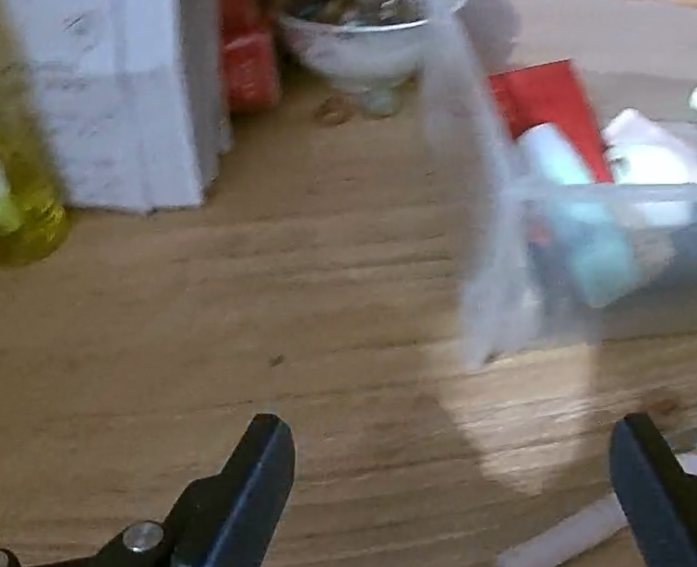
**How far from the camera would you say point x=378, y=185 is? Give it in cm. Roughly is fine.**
About 26 cm.

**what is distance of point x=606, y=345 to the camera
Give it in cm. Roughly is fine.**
About 19 cm.

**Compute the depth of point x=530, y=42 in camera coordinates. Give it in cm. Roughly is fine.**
About 25 cm.

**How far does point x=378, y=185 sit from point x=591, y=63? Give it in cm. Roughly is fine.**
About 13 cm.

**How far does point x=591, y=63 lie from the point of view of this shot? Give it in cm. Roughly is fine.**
About 26 cm.

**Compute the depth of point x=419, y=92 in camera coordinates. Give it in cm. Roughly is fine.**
About 30 cm.

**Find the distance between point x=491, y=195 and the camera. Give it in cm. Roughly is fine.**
About 14 cm.

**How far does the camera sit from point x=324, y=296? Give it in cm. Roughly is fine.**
About 21 cm.

